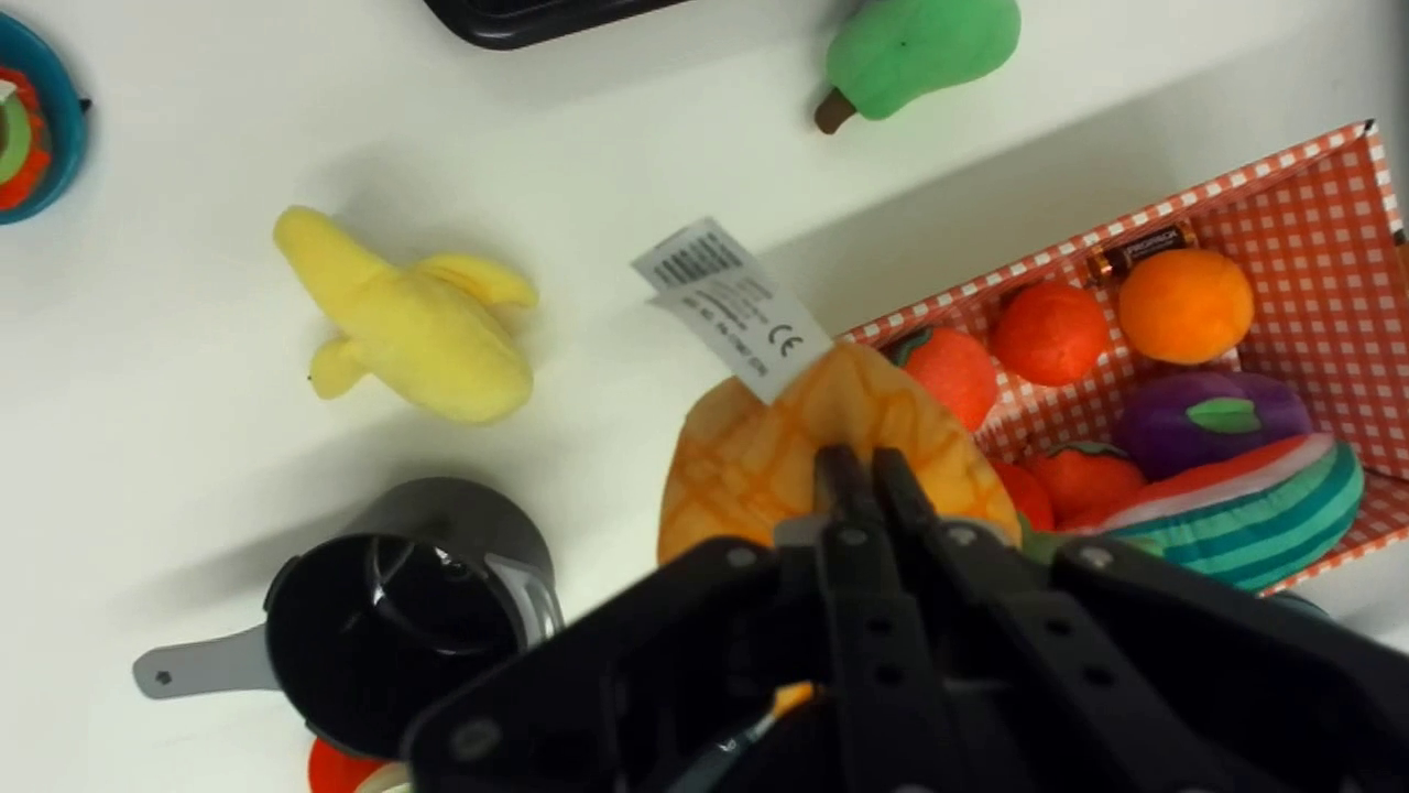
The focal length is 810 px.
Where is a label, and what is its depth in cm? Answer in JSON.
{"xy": [745, 315], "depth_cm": 17.7}
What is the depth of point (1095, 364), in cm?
39.9
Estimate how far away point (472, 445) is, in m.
0.422
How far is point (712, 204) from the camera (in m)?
0.408
